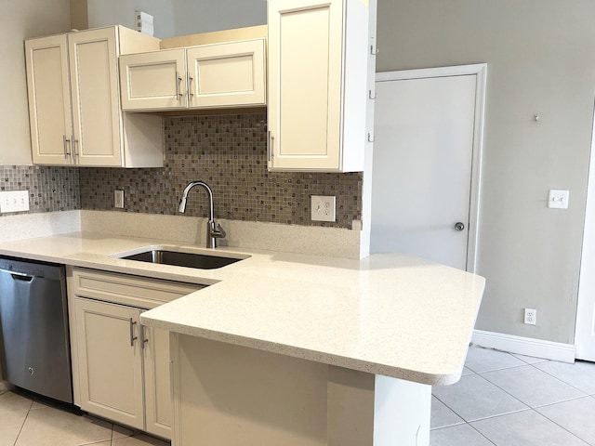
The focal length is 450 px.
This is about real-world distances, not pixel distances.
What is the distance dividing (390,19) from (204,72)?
71.0 inches

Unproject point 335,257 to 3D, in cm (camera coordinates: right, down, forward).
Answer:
(19, 18, 233)

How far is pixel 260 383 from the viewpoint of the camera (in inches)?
57.1

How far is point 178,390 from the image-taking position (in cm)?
159

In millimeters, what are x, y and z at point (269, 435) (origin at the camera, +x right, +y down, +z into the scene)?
(-90, 676, 1437)

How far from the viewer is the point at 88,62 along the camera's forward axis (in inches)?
98.3

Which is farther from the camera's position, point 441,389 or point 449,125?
point 449,125

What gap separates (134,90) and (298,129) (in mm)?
1009

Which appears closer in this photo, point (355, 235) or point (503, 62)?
point (355, 235)

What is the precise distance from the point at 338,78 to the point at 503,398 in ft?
6.82

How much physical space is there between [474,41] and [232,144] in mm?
1873

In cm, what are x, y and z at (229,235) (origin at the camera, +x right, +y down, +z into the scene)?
(-40, 7, 262)

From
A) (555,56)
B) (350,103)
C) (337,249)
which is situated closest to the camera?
(350,103)

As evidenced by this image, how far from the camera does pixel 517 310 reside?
3193 millimetres

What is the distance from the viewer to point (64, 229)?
298cm

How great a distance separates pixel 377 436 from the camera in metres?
1.25

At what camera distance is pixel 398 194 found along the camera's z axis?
348 centimetres

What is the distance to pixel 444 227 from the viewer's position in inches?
132

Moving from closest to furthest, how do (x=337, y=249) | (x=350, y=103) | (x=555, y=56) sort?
(x=350, y=103)
(x=337, y=249)
(x=555, y=56)

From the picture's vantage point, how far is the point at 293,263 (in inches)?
86.0

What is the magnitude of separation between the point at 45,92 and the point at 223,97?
4.13ft

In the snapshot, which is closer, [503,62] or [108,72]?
[108,72]

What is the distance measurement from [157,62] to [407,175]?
197cm
